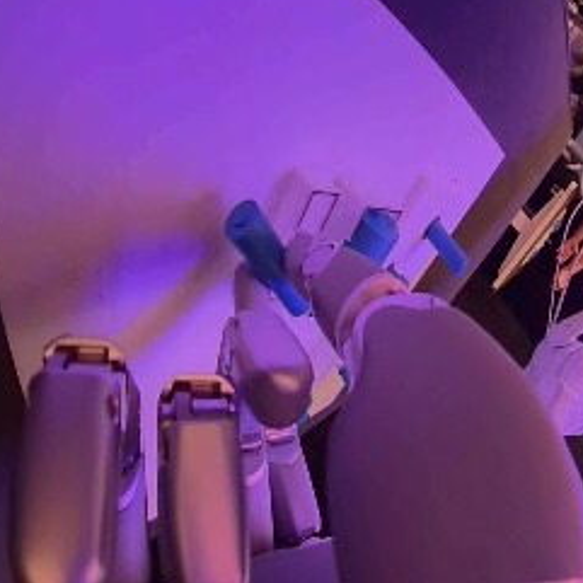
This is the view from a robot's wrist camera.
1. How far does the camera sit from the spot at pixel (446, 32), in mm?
Approximately 134mm
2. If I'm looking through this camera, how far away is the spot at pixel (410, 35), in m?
Approximately 0.123m
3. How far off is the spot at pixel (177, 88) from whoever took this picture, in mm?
Approximately 87mm
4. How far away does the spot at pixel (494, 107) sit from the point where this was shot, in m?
Approximately 0.210m
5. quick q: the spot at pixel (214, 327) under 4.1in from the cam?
No
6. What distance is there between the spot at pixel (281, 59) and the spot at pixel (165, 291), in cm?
Approximately 8.4cm
